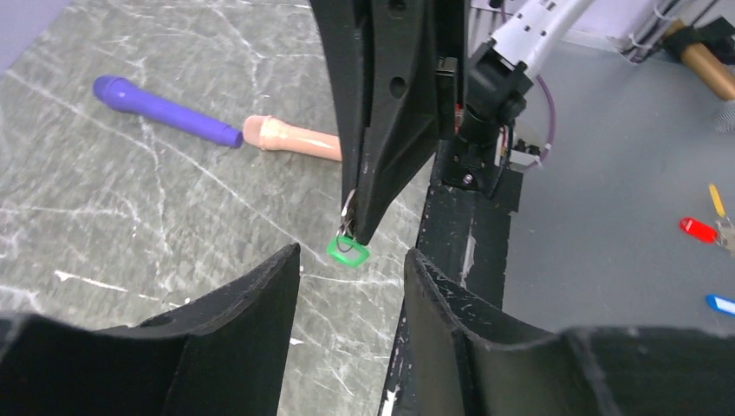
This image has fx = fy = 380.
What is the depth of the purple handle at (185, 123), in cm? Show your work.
Real size ≈ 23.4 cm
Opposite edges: (94, 82), (238, 147)
Size in the image = √((238 - 94)² + (147 - 82)²) = 158 px
Depth = focal length · real size / size in the image = 380 · 23.4 / 158 = 56.3 cm
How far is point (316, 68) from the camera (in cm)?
62.2
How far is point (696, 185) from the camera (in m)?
0.54
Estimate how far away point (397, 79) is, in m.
0.17
